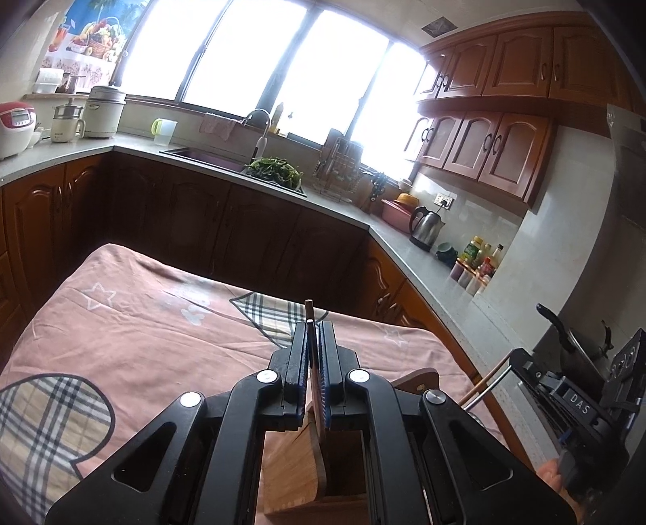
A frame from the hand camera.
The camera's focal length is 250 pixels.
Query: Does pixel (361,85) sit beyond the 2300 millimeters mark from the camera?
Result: No
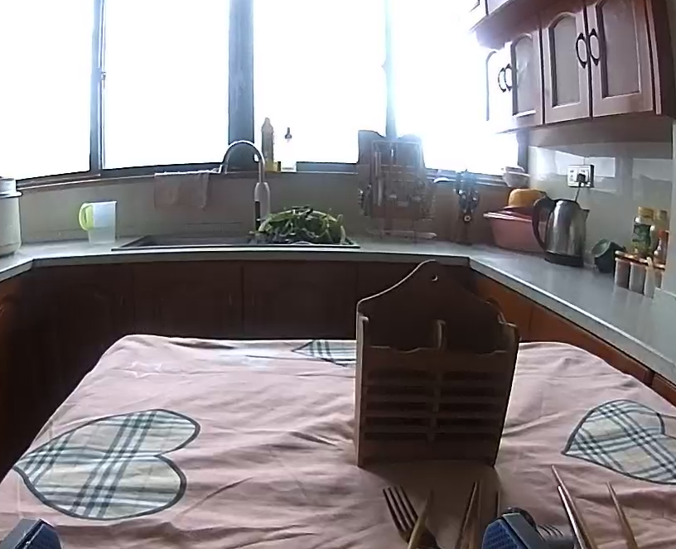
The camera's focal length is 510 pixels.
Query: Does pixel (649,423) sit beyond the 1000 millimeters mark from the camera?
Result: No
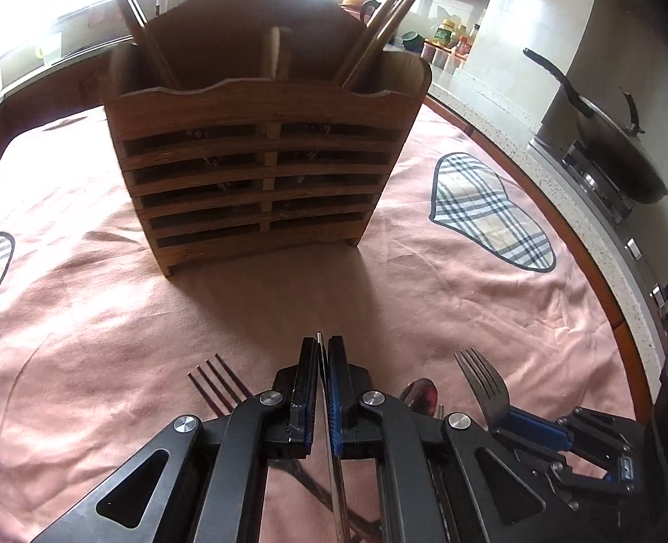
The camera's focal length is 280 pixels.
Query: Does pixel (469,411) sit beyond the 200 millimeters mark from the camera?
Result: No
